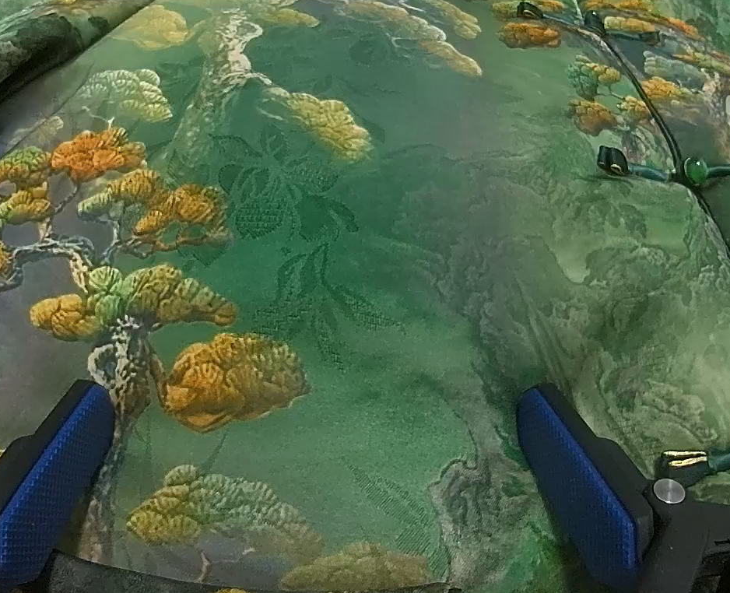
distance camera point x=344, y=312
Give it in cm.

11.2 cm

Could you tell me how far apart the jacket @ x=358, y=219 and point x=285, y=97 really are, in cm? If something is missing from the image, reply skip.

5.0 cm

